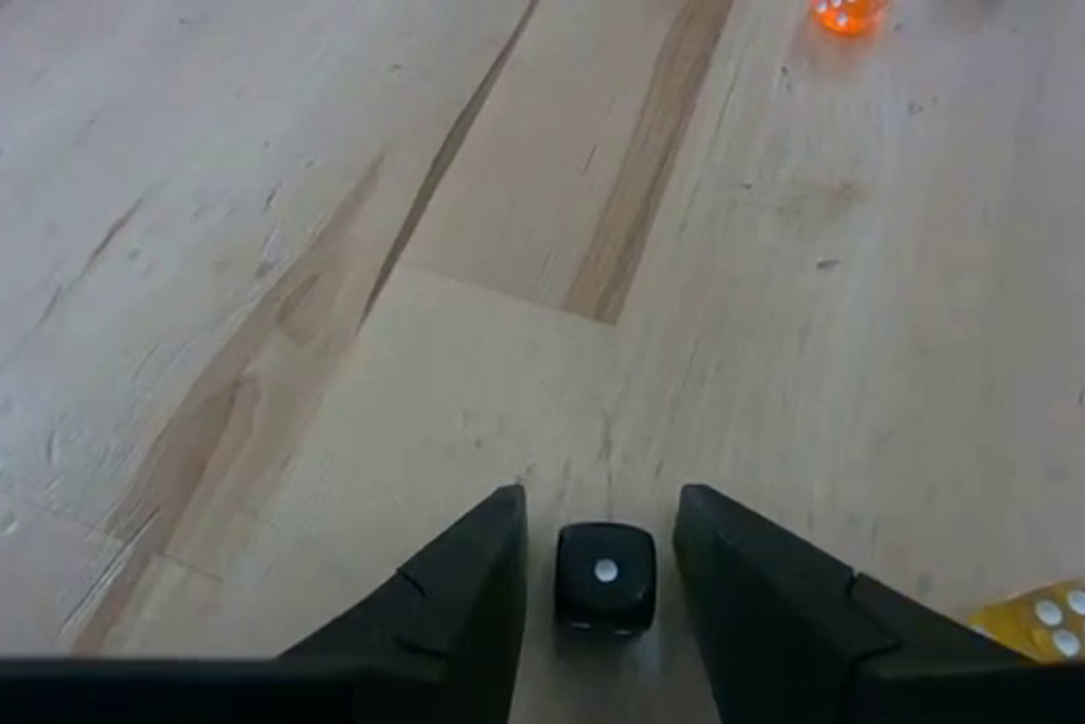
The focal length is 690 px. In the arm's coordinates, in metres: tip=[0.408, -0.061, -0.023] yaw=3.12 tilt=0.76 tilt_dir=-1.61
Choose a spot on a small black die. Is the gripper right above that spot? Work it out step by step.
Small black die: pixel (605, 577)
Where the gripper would land: (609, 514)
Error right in the image: about -0.003 m
Error up in the image: about -0.012 m
Image right, in the arm's axes = (cos(yaw), sin(yaw)) = (cos(3.12), sin(3.12)) = (-1.000, 0.022)
Image up, in the arm's axes = (-sin(yaw), cos(yaw)) = (-0.022, -1.000)
Move = error right * image right + error up * image up = -0.003 * (-1.000, 0.022) + (-0.012) * (-0.022, -1.000) = (0.003, 0.012) m
New position = tip + move = (0.408, -0.061) + (0.003, 0.012) = (0.411, -0.049) m
Length of the move = sqrt(0.003^2 + 0.012^2) = 0.012 m
Lined up (within 0.02 m)? 0.012 < 0.02, so yes
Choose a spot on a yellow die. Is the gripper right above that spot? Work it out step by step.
Yellow die: pixel (1064, 620)
Where the gripper would land: (609, 514)
Error right in the image: about 0.059 m
Error up in the image: about -0.018 m
Image right, in the arm's axes = (cos(yaw), sin(yaw)) = (cos(3.12), sin(3.12)) = (-1.000, 0.022)
Image up, in the arm's axes = (-sin(yaw), cos(yaw)) = (-0.022, -1.000)
Move = error right * image right + error up * image up = 0.059 * (-1.000, 0.022) + (-0.018) * (-0.022, -1.000) = (-0.059, 0.019) m
New position = tip + move = (0.408, -0.061) + (-0.059, 0.019) = (0.349, -0.042) m
Length of the move = sqrt((-0.059)^2 + 0.019^2) = 0.062 m
Lined up (within 0.02 m)? 0.062 >= 0.02, so no
